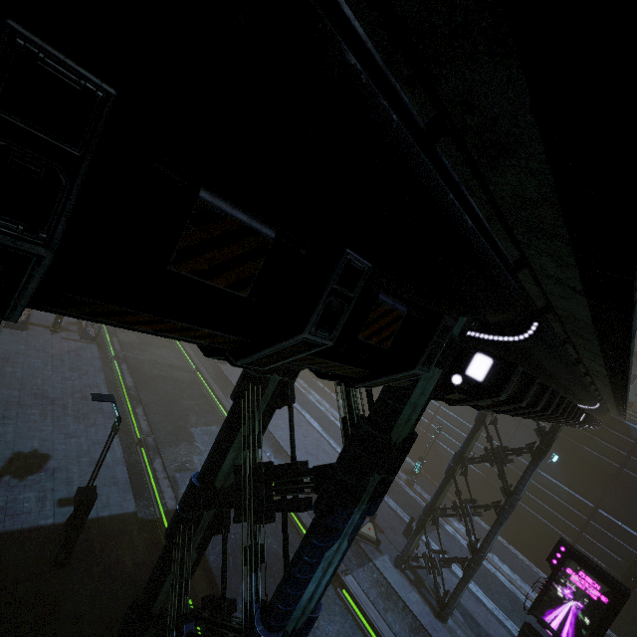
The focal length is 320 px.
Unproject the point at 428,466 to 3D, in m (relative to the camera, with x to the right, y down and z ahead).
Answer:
(10.09, 13.57, 29.23)

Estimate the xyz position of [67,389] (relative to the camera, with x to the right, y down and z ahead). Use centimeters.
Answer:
(-1345, 381, 1705)

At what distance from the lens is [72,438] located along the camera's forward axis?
14.2m

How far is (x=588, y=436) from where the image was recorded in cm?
2238

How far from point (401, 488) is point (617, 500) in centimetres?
1369

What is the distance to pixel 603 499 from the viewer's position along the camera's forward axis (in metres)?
21.2

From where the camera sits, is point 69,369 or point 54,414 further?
point 69,369

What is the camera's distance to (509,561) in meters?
21.5

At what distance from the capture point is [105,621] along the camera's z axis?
884 cm

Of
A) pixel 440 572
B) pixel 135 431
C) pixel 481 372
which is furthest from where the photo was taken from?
pixel 135 431

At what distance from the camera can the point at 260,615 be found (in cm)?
422

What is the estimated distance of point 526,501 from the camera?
23.8m

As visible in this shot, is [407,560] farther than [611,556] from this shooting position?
No

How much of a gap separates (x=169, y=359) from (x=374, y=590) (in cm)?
2322

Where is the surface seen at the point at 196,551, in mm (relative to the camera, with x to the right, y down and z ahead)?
(-2472, 4732, 6457)

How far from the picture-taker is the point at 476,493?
2619 cm

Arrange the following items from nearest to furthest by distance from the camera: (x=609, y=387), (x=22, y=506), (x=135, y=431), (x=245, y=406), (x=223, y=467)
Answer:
(x=245, y=406), (x=223, y=467), (x=609, y=387), (x=22, y=506), (x=135, y=431)

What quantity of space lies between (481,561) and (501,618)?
18.5 ft

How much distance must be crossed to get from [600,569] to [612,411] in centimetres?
1318

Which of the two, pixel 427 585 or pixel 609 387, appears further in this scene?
pixel 427 585

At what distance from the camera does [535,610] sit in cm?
1292

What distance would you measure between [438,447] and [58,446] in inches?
1082

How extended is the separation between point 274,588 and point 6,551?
935 centimetres
